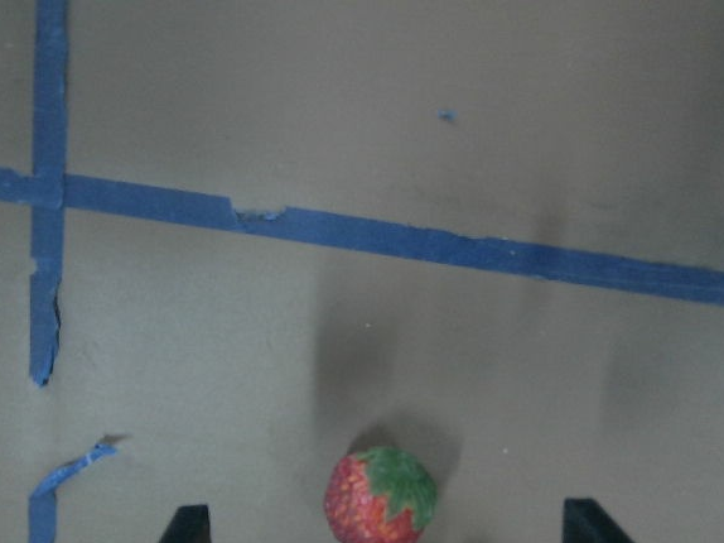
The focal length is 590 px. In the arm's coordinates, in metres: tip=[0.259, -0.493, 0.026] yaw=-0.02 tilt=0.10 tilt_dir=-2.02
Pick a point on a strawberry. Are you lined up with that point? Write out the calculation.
Strawberry: at (380, 495)
Where the gripper would land: (382, 506)
Error right in the picture ≈ 0.000 m
Error up in the picture ≈ 0.002 m
Picture right, in the arm's axes = (cos(yaw), sin(yaw)) = (cos(-0.02), sin(-0.02)) = (1.000, -0.020)
Picture up, in the arm's axes = (-sin(yaw), cos(yaw)) = (0.020, 1.000)
Move = error right · picture right + error up · picture up = 0.000 · (1.000, -0.020) + 0.002 · (0.020, 1.000) = (0.000, 0.002) m
Target = tip + move = (0.259, -0.493) + (0.000, 0.002) = (0.259, -0.491) m
Length of the move = √(0.000² + 0.002²) = 0.002 m
Lined up (within 0.02 m)? 0.002 < 0.02, so yes
